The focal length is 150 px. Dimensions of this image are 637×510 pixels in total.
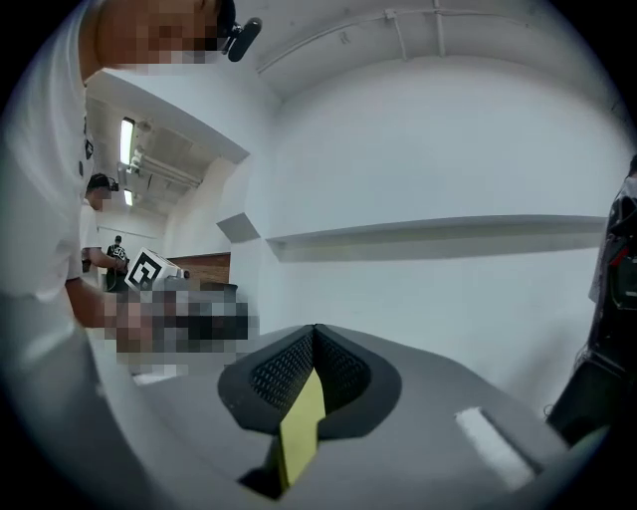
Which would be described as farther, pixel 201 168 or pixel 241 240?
pixel 201 168

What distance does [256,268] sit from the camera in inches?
37.86

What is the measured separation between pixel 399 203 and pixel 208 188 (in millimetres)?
2532

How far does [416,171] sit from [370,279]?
579 millimetres

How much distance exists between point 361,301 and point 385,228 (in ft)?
1.32

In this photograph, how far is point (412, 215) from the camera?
22.15 inches

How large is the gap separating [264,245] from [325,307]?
0.57 meters

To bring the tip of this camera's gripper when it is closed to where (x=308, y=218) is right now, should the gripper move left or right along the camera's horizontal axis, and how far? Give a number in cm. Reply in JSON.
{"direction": "left", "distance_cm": 4.6}

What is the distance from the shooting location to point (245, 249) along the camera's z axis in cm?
105.3

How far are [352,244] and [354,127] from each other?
2.405 ft

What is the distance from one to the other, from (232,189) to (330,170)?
75.5 centimetres

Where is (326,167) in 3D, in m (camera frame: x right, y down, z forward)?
(0.056, -0.504, 0.815)

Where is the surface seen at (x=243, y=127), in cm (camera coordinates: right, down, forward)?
(-58.0, -98.9, 89.7)

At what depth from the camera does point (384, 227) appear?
676mm

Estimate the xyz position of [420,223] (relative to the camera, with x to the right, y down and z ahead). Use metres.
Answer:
(0.455, -0.131, 0.582)

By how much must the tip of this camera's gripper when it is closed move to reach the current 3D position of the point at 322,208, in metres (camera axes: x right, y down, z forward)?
(0.037, -0.293, 0.682)

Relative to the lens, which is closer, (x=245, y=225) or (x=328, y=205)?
(x=328, y=205)

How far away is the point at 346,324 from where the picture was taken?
0.80m

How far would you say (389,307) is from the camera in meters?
0.70

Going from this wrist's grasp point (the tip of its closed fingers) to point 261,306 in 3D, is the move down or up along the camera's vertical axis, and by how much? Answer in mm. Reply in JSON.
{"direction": "down", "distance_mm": 298}

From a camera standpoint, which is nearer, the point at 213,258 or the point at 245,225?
the point at 245,225

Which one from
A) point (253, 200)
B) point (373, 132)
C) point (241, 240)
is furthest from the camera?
point (241, 240)

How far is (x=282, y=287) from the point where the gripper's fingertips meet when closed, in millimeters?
1009

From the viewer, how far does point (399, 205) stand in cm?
59.5

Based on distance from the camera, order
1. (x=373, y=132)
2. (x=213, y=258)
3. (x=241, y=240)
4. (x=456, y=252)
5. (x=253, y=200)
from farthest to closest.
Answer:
(x=213, y=258)
(x=241, y=240)
(x=253, y=200)
(x=373, y=132)
(x=456, y=252)

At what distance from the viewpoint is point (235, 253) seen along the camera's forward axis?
3.675 ft

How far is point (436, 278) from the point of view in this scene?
0.60 m
